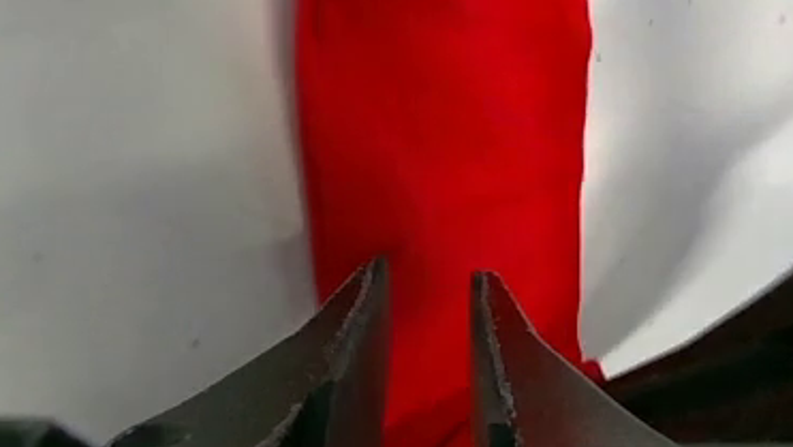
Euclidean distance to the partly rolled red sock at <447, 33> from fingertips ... 6 centimetres
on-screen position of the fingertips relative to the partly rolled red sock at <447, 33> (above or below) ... below
